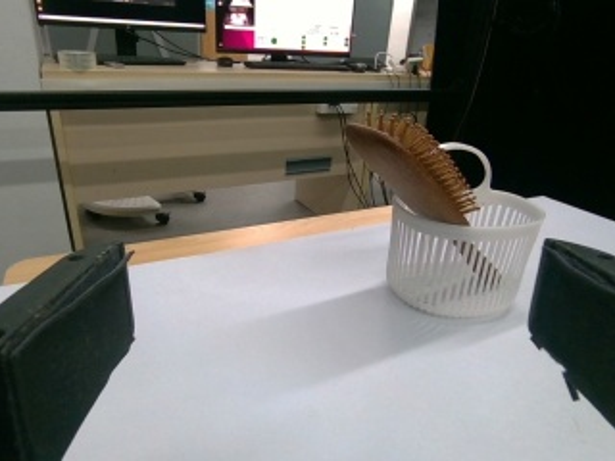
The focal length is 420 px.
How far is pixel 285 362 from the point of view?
1.053ft

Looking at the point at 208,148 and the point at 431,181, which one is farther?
the point at 208,148

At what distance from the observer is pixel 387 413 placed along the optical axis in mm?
283

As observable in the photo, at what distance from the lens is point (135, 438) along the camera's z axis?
0.247 metres

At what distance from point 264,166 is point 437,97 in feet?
2.212

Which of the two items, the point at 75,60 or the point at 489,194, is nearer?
the point at 489,194

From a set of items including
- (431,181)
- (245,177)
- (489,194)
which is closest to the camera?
(431,181)

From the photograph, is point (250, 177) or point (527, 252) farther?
point (250, 177)

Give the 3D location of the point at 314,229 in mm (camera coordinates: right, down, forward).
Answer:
(8, -1, 592)

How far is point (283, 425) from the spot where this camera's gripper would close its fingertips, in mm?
194

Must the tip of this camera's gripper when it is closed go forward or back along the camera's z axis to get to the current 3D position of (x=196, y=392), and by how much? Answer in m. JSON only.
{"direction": "forward", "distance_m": 0.171}

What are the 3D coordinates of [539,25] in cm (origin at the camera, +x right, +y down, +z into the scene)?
(77.6, -68.9, 143.6)

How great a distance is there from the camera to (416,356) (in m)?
0.338

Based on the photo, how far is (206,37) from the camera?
1734 millimetres

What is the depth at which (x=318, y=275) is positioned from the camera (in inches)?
17.54

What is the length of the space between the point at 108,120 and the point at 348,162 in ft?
3.113

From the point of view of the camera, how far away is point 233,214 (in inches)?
83.53

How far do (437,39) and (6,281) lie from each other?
57.01 inches

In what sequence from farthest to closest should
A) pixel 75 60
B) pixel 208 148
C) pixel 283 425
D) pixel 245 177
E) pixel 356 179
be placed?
pixel 356 179, pixel 245 177, pixel 208 148, pixel 75 60, pixel 283 425

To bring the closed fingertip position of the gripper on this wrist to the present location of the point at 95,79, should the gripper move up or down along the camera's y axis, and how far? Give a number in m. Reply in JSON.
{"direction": "up", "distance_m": 0.454}

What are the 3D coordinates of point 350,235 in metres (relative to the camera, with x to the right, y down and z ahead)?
(0.055, 0.006, 0.544)

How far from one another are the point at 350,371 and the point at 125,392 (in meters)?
0.162

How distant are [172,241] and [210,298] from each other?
179 mm

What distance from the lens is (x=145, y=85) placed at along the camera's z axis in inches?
50.21

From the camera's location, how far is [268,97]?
1.183m

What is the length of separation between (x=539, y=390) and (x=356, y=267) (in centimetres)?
20.6

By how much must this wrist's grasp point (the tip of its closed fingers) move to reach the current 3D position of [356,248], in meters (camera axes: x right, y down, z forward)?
(0.055, 0.015, 0.396)
